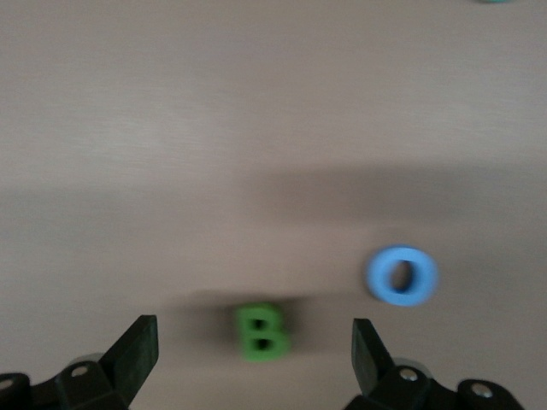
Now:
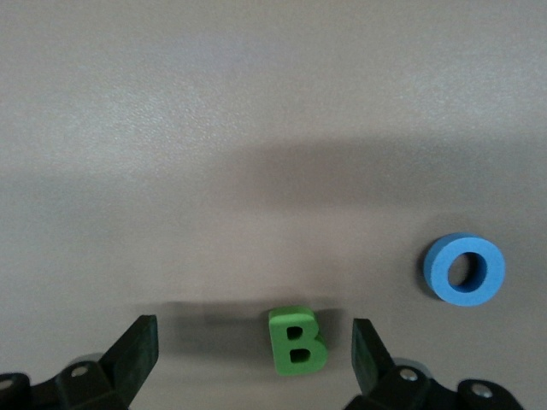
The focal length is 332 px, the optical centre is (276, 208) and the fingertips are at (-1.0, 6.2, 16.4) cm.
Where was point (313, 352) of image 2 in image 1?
[275, 342]
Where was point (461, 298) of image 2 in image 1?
[398, 299]
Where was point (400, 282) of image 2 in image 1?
[348, 284]
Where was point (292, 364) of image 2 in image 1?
[257, 352]
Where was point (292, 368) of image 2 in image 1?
[257, 356]
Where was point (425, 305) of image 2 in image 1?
[367, 303]
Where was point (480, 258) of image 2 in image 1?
[415, 265]
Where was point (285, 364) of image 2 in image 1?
[251, 352]
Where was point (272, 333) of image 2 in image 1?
[241, 325]
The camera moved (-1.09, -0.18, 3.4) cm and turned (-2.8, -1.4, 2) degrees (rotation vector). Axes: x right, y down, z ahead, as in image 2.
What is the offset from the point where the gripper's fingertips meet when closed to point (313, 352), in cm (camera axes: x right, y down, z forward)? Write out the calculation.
Same point in image 1: (275, 342)
Lens distortion: small
With the camera's turn undone = (275, 342) rotated by (2.8, 1.4, -2) degrees = (287, 323)
Parallax in y = 323 − 352 = -29 px
Pixels from centre = 323 − 208 = 115 px
Depth = (focal length × move down − pixels from centre × move ahead) ÷ parallax = (332 × (-0.18) − 115 × 3.4) ÷ (-29) = (-59.76 − 391) ÷ (-29) = -450.76 ÷ (-29) = 15.5 cm
Right of the camera = (x − centre x) × depth ÷ focal length = (313 − 276) × 15.5 ÷ 332 = 1.7 cm
Down from the camera = (y − centre y) × depth ÷ focal length = (352 − 208) × 15.5 ÷ 332 = 6.7 cm
Offset = (right, down, depth) − fingertips = (1.7, 6.7, 15.5) − (-1.0, 6.2, 16.4) = (2.7, 0.5, -0.9) cm
Between the fingers? maybe
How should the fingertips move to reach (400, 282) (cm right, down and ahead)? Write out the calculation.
Same point in image 1: (348, 284)
Lens distortion: small
With the camera's turn undone = (348, 284) rotated by (2.8, 1.4, -2) degrees = (358, 265)
Parallax in x = 358 − 400 = -42 px
Pixels from centre = 358 − 276 = 82 px
Depth = (focal length × move right − pixels from centre × move ahead) ÷ parallax = (332 × (-1.09) − 82 × 3.4) ÷ (-42) = (-361.88 − 278.8) ÷ (-42) = -640.68 ÷ (-42) = 15.3 cm
Right of the camera = (x − centre x) × depth ÷ focal length = (400 − 276) × 15.3 ÷ 332 = 5.7 cm
Down from the camera = (y − centre y) × depth ÷ focal length = (282 − 208) × 15.3 ÷ 332 = 3.4 cm
Offset = (right, down, depth) − fingertips = (5.7, 3.4, 15.3) − (-1.0, 6.2, 16.4) = (6.7, -2.8, -1.1) cm
Between the fingers? no
